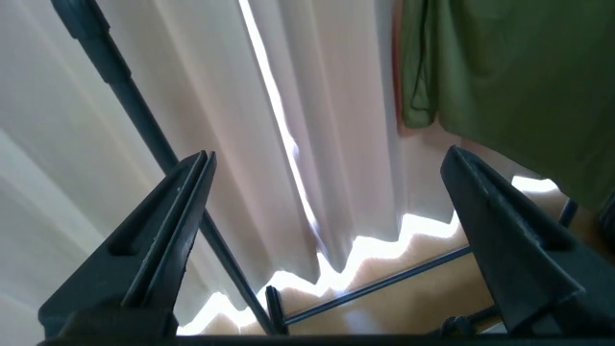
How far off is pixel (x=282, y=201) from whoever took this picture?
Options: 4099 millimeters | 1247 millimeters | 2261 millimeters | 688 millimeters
688 millimeters
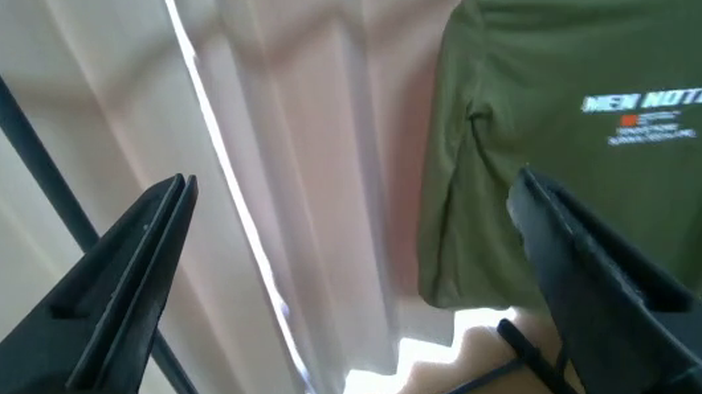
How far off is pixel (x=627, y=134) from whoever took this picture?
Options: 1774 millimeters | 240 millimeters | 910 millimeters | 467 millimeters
467 millimeters
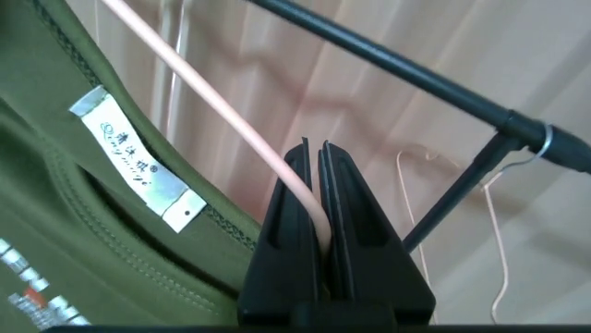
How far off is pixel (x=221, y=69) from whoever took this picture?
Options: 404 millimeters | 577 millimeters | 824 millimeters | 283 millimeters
577 millimeters
